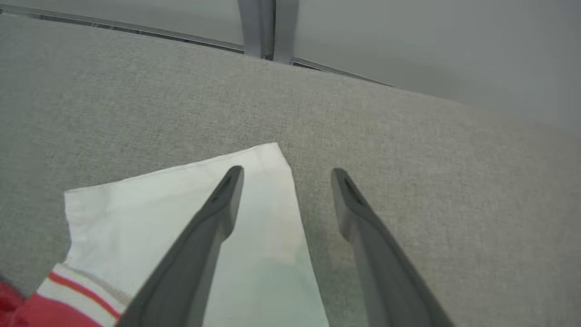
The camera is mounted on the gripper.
Question: So which is further, point (121, 274) or point (84, 151)?
Answer: Point (84, 151), by depth.

Question: I want to know how far point (51, 183) is from the camera.
Answer: The camera is 0.136 metres from point (51, 183).

Question: Which of these two is further from the camera: point (411, 51), point (358, 154)?
Answer: Probably point (411, 51).

